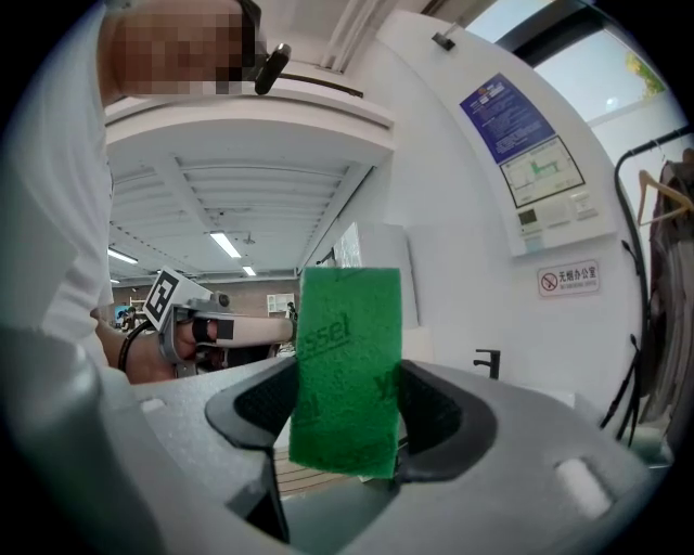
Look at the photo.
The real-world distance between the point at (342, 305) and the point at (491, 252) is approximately eighty-five centimetres.
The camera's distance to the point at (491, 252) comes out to sixty-one centimetres.
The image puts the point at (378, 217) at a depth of one hundred forty-six centimetres.
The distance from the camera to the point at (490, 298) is sixty-two centimetres.
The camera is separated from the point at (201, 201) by one hundred seventy-six centimetres.
